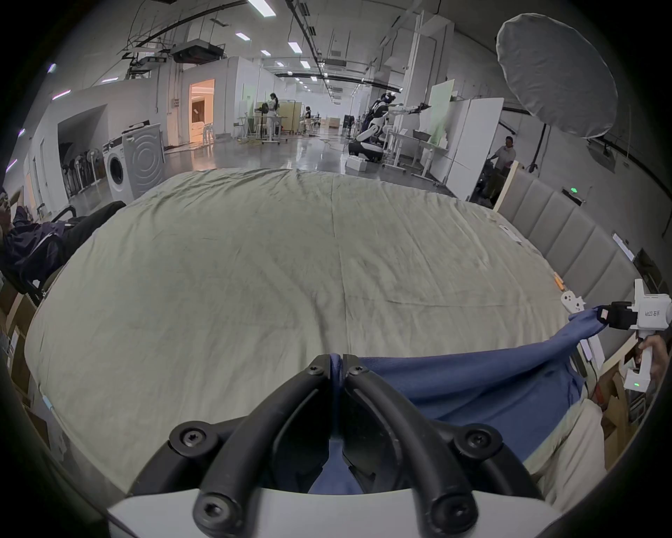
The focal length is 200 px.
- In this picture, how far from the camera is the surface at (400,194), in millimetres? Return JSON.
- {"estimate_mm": 802}
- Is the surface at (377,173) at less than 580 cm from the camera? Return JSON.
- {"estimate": true}
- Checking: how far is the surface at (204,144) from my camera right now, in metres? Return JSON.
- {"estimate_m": 4.158}
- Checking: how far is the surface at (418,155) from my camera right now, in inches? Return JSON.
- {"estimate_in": 179.1}
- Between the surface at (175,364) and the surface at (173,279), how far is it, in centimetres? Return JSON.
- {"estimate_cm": 17.4}
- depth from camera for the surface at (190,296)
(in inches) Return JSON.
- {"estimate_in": 11.0}
